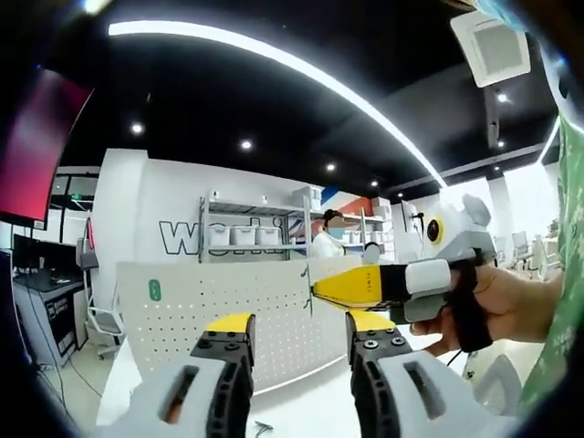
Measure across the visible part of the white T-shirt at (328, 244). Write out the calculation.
True span: about 29.7 cm
Opposite edges: (312, 244), (341, 244)
Apparent span = 341 - 312 = 29 px
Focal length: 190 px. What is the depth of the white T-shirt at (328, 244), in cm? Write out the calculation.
Depth = focal length * true span / apparent span = 190 * 29.7 / 29 = 194.6 cm
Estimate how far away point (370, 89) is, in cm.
187.9
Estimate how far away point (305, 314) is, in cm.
48.7
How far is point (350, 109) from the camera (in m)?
2.32
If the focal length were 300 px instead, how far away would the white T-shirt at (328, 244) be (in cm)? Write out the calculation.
Depth = focal length * true span / apparent span = 300 * 29.7 / 29 = 307.2 cm
